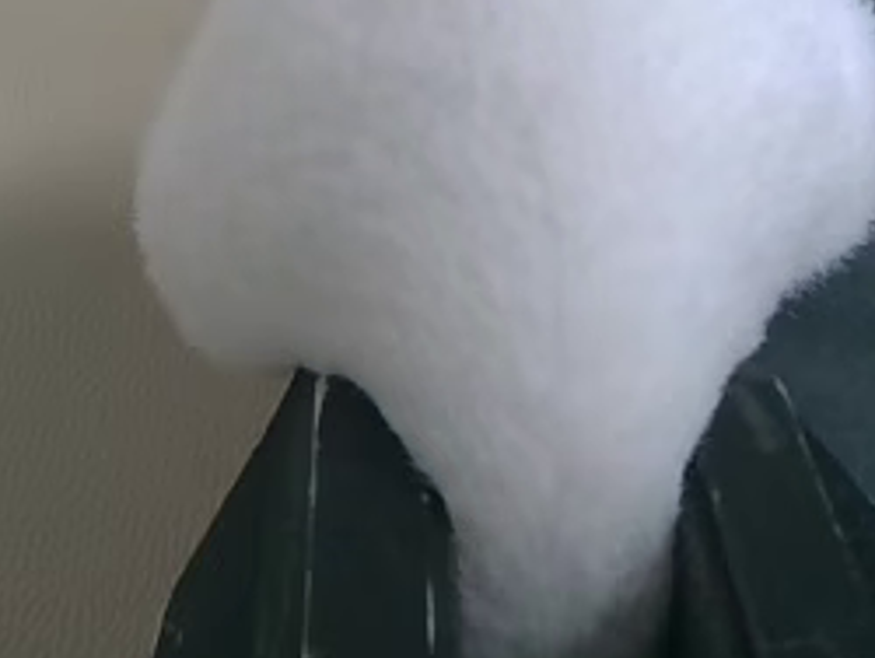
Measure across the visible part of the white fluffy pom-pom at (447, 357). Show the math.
Actual size ≈ 3.4 cm
Edge pixels: (138, 242), (692, 449)
Size in pixels = √((692 − 138)² + (449 − 242)²) = 591 px
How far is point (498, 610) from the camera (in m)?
0.07
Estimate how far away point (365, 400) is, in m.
0.07
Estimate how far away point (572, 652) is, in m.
0.07
